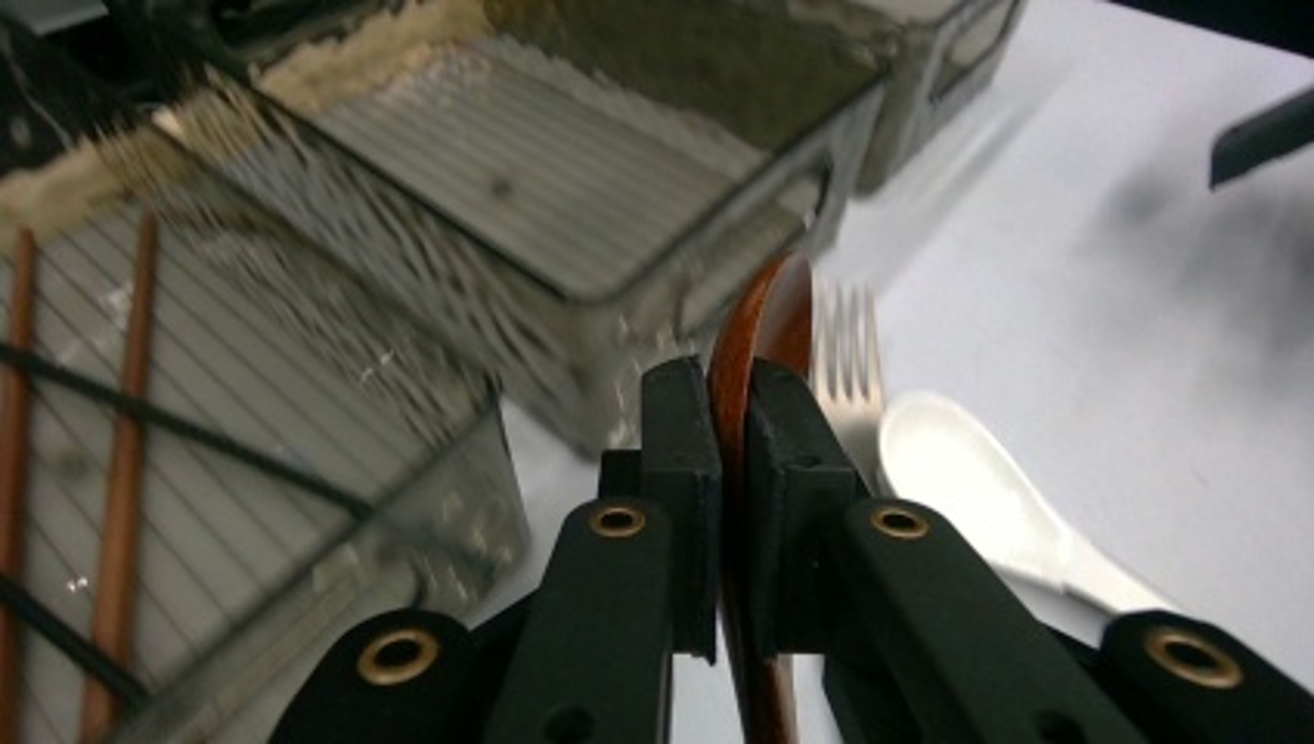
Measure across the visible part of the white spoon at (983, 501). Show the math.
True span ≈ 7.8 cm
Edges: (888, 412), (1091, 603)
Span in pixels = √((1091 − 888)² + (603 − 412)²) = 279 px
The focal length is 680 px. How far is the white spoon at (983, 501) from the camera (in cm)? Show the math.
Depth = focal length × true span ÷ span in pixels = 680 × 7.8 ÷ 279 = 19.0 cm
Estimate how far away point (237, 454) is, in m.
0.203
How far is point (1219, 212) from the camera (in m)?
0.307
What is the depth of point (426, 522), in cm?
13.8
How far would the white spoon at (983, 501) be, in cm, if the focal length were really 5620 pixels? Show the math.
Depth = focal length × true span ÷ span in pixels = 5620 × 7.8 ÷ 279 = 157.1 cm
